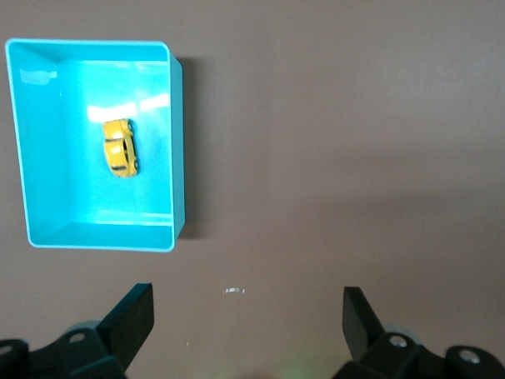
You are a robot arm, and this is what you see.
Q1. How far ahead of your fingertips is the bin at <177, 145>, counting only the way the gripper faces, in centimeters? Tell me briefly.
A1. 38.8 cm from the fingertips.

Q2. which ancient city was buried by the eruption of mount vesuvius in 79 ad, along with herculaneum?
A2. pompeii

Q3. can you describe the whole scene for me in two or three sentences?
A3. a bright blue plastic bin with a small yellow toy car inside sits on a plain brownish surface, seen from above. two black gripper fingers reach in from the bottom corners, and the rest of the surface is mostly empty.

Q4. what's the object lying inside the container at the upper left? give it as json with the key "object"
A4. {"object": "yellow toy car"}

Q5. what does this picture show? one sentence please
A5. it shows a robot gripper over a brownish surface with a blue bin holding a little yellow toy car.

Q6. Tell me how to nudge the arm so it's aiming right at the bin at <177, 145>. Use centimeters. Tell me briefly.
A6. 14.4 cm left and 9.1 cm up.

